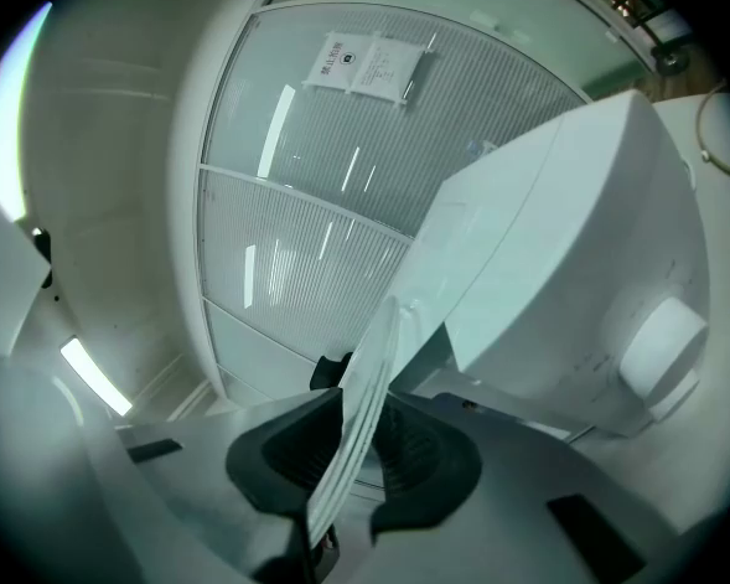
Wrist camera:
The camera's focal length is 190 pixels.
Which is farther from the spot the photo was taken from, the surface at (277, 210) or the surface at (232, 341)? Answer: The surface at (232, 341)
What's the camera-distance offset of the surface at (307, 351) beyond the surface at (284, 218)? Answer: 15.6 inches
What's the 3D distance the surface at (232, 341) to the surface at (378, 259)? Answer: 62.2 inches
